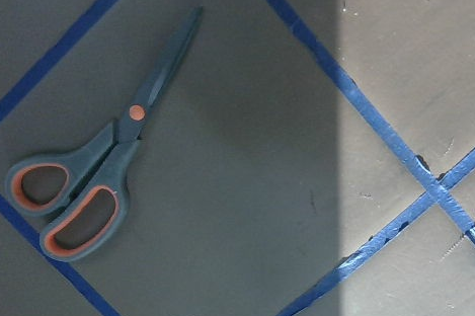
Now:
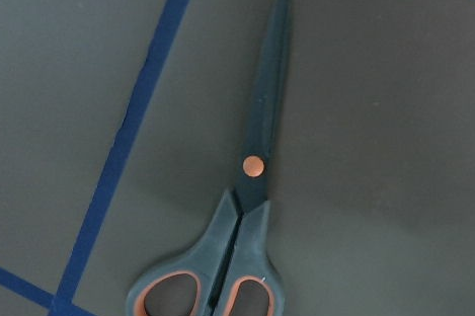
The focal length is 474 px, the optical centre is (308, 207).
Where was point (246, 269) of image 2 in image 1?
[105, 181]
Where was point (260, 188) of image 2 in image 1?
[136, 130]
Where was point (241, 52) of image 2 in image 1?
[158, 33]
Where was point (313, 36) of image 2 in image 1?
[209, 44]
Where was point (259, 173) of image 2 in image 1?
[139, 119]
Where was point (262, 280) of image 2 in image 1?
[114, 192]
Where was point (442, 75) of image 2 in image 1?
[282, 104]
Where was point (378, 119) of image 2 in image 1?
[233, 115]
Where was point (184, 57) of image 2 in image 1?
[117, 19]
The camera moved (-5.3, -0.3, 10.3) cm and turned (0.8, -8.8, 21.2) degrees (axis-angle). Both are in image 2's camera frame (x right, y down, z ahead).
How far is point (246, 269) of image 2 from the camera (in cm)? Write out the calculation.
In image 1: (105, 181)
Lens distortion: small
Corrected for the turn = (105, 181) rotated by (-0.8, 8.8, -21.2) degrees = (190, 247)
Parallax in x = 190 - 246 = -56 px
Pixels from centre = 190 - 308 = -118 px
Depth = (focal length * move right - pixels from centre * move ahead) / parallax = (474 * (-5.3) - (-118) * 10.3) / (-56) = (-2512.2 - (-1215.4)) / (-56) = -1296.8 / (-56) = 23.2 cm
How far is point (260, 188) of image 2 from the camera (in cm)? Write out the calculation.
In image 1: (136, 130)
Lens distortion: small
Corrected for the turn = (136, 130) rotated by (-0.8, 8.8, -21.2) degrees = (199, 191)
Parallax in x = 199 - 260 = -61 px
Pixels from centre = 199 - 308 = -109 px
Depth = (focal length * move right - pixels from centre * move ahead) / parallax = (474 * (-5.3) - (-109) * 10.3) / (-61) = (-2512.2 - (-1122.7)) / (-61) = -1389.5 / (-61) = 22.8 cm
